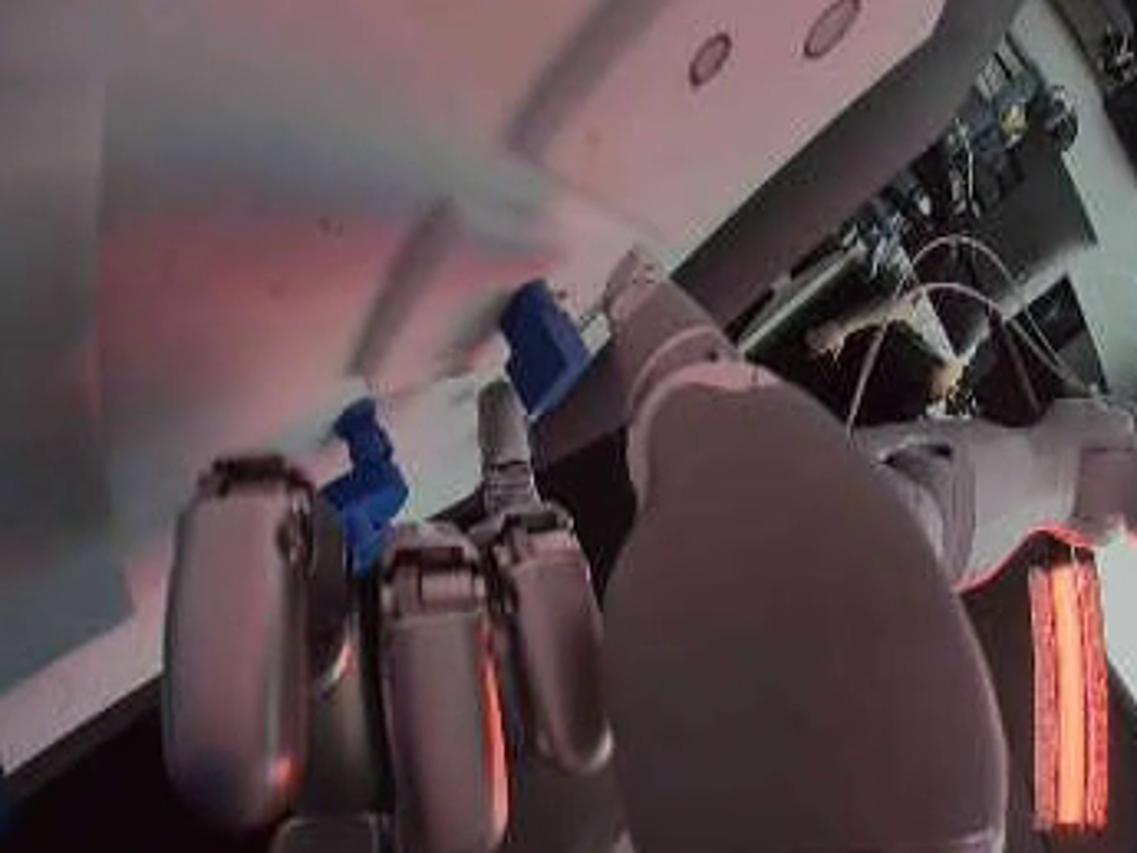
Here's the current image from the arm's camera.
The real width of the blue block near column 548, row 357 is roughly 2.2 cm.
